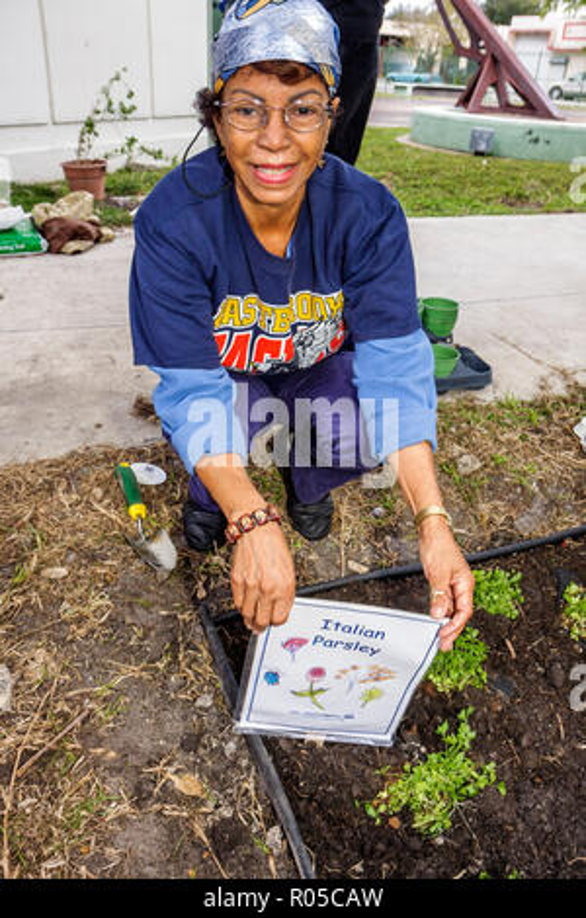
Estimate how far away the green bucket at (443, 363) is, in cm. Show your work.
Edges: (444, 342), (444, 378)
Real size ≈ 14.6 cm
Apparent size = 378 − 342 = 36 px
Focal length ≈ 660 px
Distance from the camera = focal length × real size ÷ apparent size = 660 × 14.6 ÷ 36 = 267.7 cm
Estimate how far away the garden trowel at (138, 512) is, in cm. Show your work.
Edges: (116, 469), (172, 571)
Real size ≈ 32.0 cm
Apparent size = √((172 − 116)² + (571 − 469)²) = 116 px
Distance from the camera = focal length × real size ÷ apparent size = 660 × 32.0 ÷ 116 = 182.1 cm
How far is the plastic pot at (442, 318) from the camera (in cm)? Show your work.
Edges: (438, 297), (438, 340)
Real size ≈ 18.2 cm
Apparent size = 340 − 297 = 43 px
Distance from the camera = focal length × real size ÷ apparent size = 660 × 18.2 ÷ 43 = 279.3 cm
